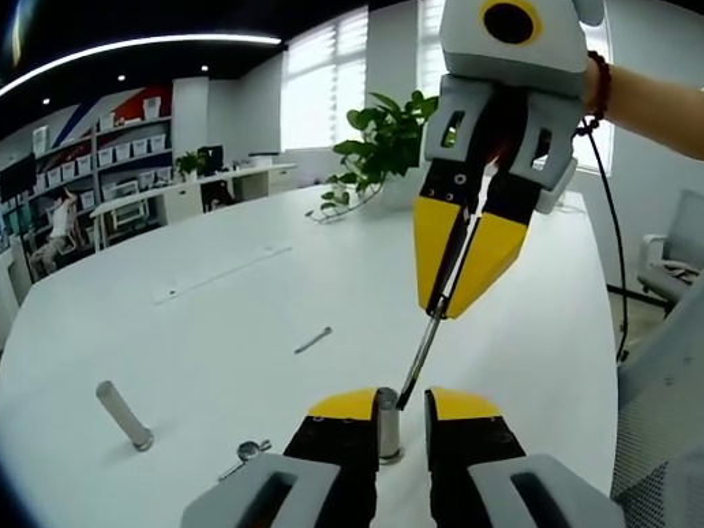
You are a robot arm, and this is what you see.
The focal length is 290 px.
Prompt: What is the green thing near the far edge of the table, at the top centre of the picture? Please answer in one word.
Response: Plant

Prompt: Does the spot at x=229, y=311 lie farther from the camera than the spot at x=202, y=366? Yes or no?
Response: Yes

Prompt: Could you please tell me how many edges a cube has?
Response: Twelve edges

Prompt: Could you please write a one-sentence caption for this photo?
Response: Two yellow-tipped grippers work with small metal parts on a white table in an office.

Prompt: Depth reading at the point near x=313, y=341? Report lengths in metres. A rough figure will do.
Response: The image puts the point near x=313, y=341 at a depth of 0.30 m.

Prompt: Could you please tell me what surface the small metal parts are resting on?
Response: A white tabletop

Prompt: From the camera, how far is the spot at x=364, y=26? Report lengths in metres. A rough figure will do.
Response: From the viewpoint of this photo, the spot at x=364, y=26 is 2.50 m away.

